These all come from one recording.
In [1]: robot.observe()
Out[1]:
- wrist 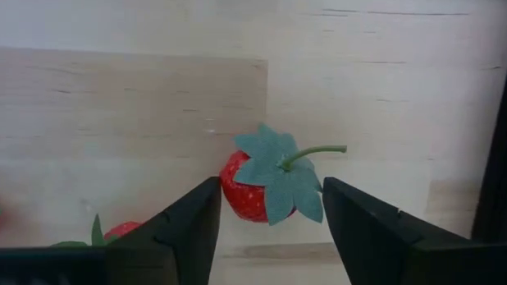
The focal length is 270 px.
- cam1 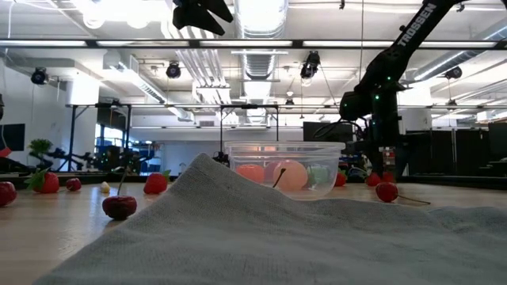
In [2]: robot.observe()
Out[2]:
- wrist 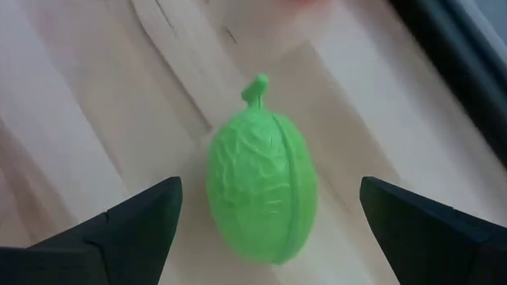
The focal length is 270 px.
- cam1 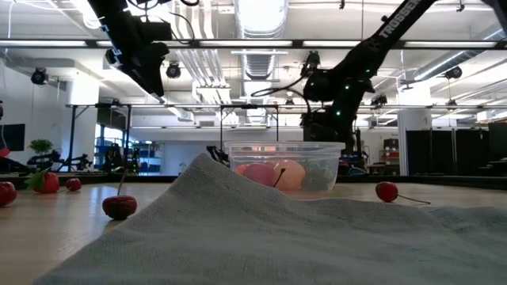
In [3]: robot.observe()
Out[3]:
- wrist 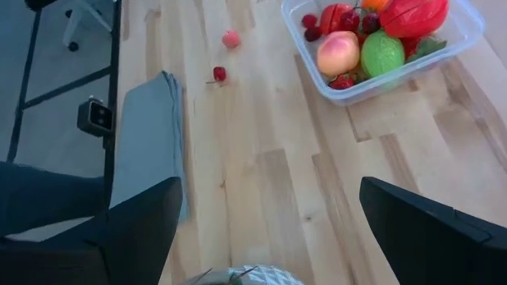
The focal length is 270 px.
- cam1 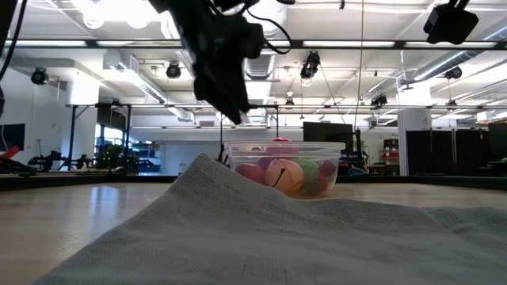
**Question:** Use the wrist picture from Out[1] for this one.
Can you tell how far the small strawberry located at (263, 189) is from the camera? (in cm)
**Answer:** 9.6 centimetres

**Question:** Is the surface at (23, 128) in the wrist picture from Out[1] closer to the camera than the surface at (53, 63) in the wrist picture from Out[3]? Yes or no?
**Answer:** yes

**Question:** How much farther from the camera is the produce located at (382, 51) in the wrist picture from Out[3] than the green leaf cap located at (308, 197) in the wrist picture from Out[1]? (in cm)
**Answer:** 19.6 centimetres

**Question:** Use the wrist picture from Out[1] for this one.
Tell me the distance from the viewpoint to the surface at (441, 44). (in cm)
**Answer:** 12.2 centimetres

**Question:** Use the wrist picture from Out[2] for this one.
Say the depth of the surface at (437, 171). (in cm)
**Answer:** 14.9 centimetres

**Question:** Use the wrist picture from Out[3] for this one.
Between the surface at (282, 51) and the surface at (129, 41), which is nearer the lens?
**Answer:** the surface at (282, 51)

